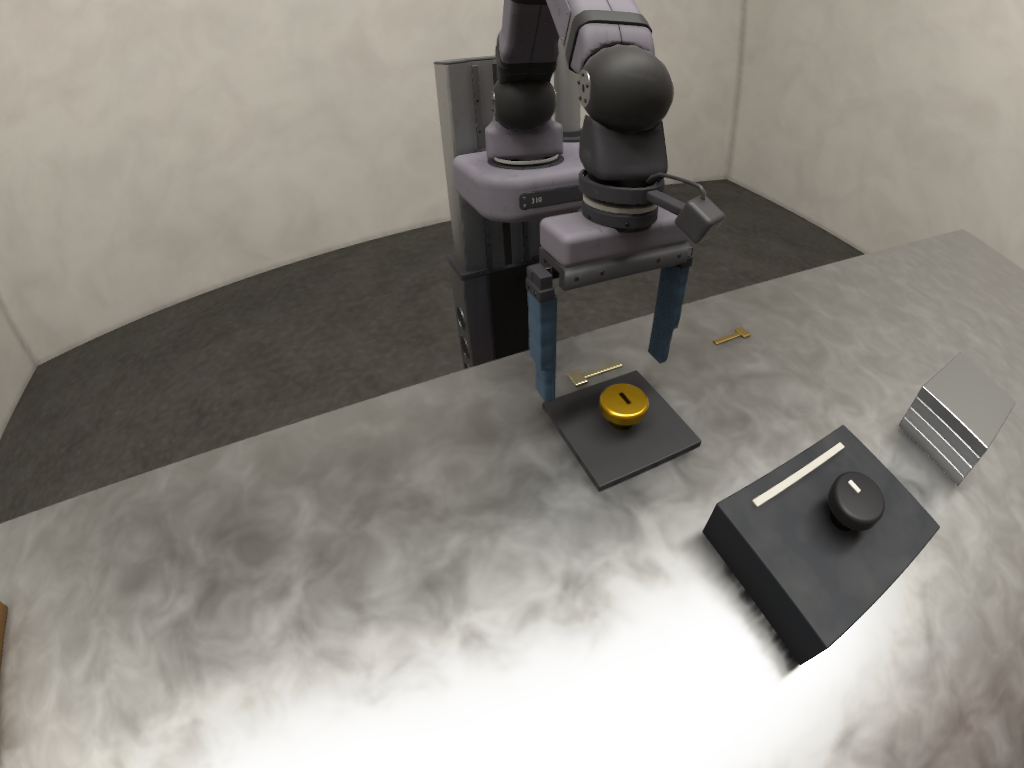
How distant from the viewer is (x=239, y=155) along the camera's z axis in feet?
7.328

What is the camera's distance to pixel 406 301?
2328mm

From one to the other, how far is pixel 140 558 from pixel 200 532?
8.9 centimetres

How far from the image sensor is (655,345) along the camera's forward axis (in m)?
0.495

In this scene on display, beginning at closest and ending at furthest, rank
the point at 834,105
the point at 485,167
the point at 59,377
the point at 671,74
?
the point at 485,167, the point at 59,377, the point at 834,105, the point at 671,74

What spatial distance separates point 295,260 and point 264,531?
2.831 meters

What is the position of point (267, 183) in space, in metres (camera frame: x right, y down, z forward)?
(-1.487, -1.219, 2.419)

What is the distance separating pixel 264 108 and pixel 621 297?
7.511 feet

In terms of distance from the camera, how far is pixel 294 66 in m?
2.050

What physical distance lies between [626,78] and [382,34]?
8.962ft

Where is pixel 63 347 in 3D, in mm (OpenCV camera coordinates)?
(-3219, -262, 2282)

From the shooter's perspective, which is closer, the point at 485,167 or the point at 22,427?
the point at 485,167

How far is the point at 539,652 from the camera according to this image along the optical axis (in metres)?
0.332

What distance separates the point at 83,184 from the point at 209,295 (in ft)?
3.855

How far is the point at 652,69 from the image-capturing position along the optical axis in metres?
0.264

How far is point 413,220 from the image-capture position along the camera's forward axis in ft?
9.808

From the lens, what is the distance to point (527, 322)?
3.637 ft

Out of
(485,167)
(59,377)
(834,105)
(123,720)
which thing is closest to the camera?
(123,720)

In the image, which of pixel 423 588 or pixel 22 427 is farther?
pixel 22 427

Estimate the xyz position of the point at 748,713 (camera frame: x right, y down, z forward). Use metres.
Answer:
(0.185, 0.258, 0.272)

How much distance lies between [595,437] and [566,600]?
0.587 feet

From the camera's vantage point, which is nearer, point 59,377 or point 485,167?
point 485,167

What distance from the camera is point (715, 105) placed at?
10.614 ft
